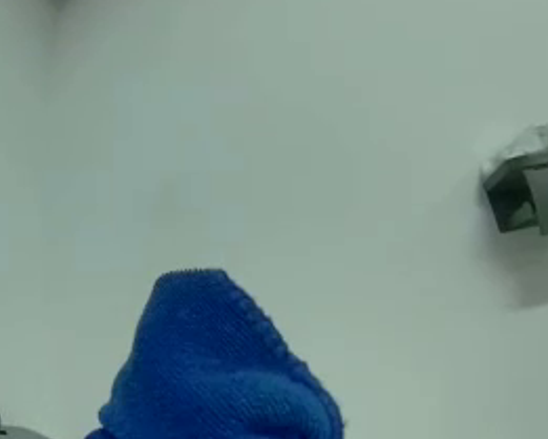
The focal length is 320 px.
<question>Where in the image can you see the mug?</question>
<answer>not visible</answer>
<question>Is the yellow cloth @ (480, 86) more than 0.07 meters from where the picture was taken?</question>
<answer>not in this picture</answer>
